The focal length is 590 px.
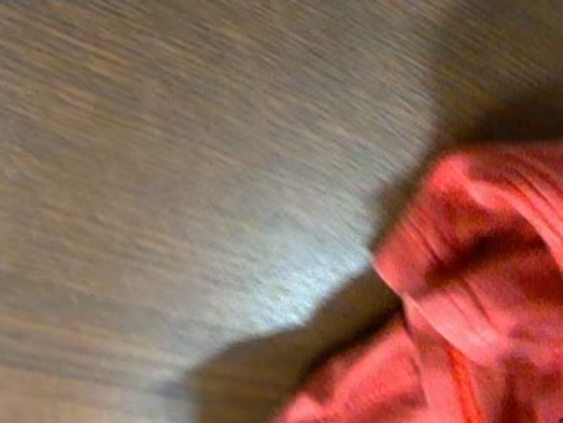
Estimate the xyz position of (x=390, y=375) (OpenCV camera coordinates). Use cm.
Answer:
(3.4, 5.1, 18.3)

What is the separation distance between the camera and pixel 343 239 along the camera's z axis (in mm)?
178

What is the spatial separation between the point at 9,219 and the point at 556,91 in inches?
6.04

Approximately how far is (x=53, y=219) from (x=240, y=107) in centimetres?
5.8

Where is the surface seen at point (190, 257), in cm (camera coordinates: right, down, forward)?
(-2.7, 1.4, 17.0)

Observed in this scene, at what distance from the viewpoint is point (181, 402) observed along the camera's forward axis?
0.653ft

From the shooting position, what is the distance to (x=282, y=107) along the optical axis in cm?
15.3

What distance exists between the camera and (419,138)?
0.166 metres

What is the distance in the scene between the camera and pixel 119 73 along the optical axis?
0.140 metres

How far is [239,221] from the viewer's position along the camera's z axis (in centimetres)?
16.7

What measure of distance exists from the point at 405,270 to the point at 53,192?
10.2cm

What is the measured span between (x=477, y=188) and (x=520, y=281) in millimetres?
29

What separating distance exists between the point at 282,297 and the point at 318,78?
0.070 metres

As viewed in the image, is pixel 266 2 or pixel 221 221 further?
pixel 221 221

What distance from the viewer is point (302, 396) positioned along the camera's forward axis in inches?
7.50

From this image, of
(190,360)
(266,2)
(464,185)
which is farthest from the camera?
(190,360)

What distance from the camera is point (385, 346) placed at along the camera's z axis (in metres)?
0.180

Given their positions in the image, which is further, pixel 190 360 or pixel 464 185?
pixel 190 360

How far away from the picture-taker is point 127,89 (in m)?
0.143

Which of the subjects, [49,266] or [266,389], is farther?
[266,389]

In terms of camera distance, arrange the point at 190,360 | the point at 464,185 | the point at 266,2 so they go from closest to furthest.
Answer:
the point at 266,2 → the point at 464,185 → the point at 190,360

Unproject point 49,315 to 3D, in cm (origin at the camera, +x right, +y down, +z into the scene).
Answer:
(-6.9, 3.1, 17.0)

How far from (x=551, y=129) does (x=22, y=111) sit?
144mm
